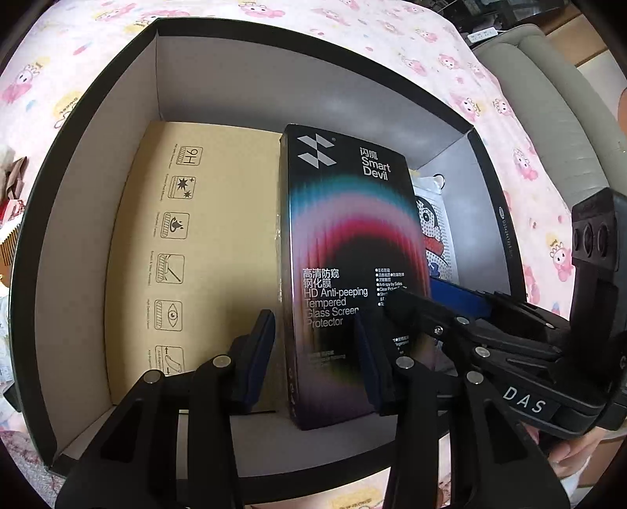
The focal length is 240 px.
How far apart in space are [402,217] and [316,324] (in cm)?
9.3

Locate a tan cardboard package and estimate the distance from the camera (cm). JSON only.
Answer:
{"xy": [188, 250], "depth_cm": 13.5}

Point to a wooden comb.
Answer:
[8, 243]

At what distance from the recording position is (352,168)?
0.489 ft

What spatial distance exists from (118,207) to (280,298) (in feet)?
0.41

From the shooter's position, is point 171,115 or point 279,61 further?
point 171,115

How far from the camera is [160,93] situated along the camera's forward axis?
0.427 ft

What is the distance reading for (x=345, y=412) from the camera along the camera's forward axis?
11.5 cm

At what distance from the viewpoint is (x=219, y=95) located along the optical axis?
15.0 centimetres

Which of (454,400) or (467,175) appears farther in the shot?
(467,175)

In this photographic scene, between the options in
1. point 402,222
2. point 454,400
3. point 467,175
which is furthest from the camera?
point 467,175

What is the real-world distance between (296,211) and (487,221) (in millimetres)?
177

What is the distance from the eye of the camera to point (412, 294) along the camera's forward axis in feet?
0.40

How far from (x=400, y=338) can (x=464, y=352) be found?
59 millimetres

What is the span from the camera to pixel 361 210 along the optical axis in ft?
0.47

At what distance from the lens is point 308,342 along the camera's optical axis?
0.388 feet

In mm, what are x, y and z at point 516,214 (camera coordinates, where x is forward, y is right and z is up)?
(320, 380, 76)

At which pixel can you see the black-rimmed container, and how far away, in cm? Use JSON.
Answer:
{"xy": [234, 90], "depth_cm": 14.8}

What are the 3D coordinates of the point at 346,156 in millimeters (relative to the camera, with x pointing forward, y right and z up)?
(150, 23, 66)

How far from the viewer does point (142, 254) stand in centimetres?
12.2
